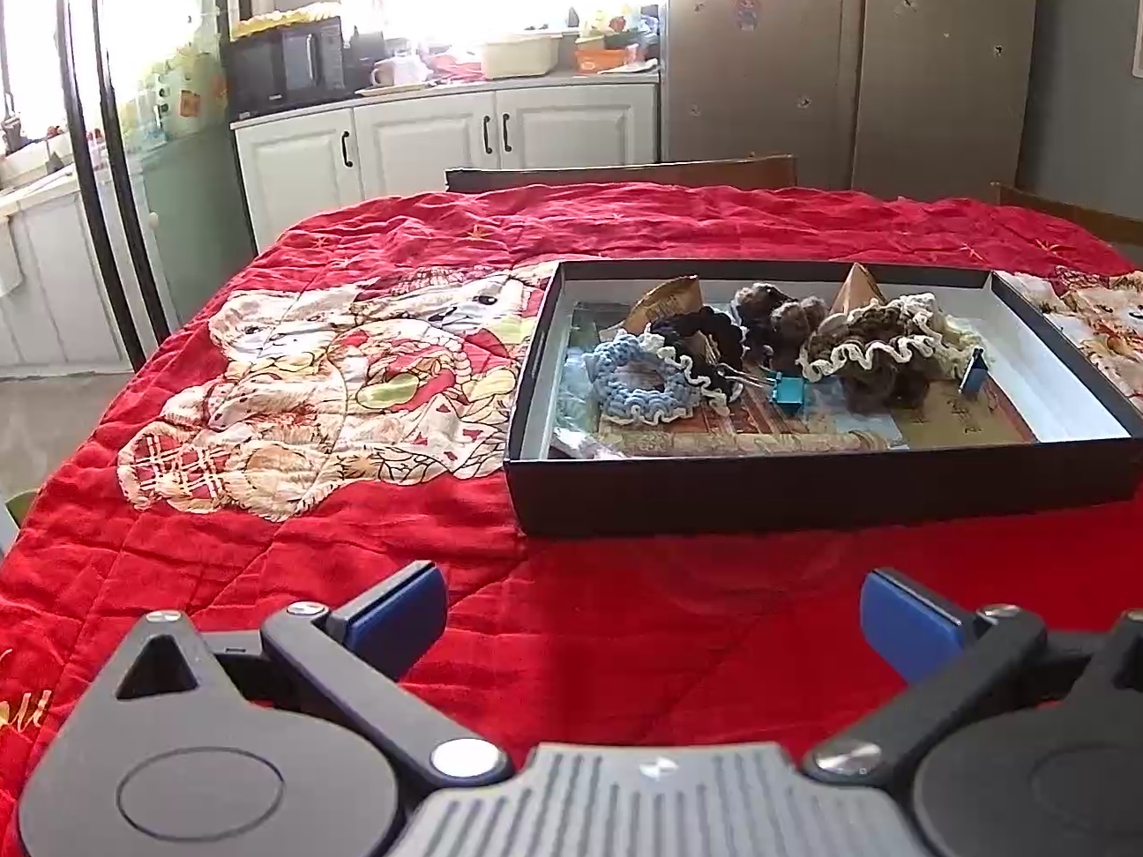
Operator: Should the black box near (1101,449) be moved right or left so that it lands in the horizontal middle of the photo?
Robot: Left.
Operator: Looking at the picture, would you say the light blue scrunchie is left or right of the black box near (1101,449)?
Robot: Left.
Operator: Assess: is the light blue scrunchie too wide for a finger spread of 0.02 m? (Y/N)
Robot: Y.
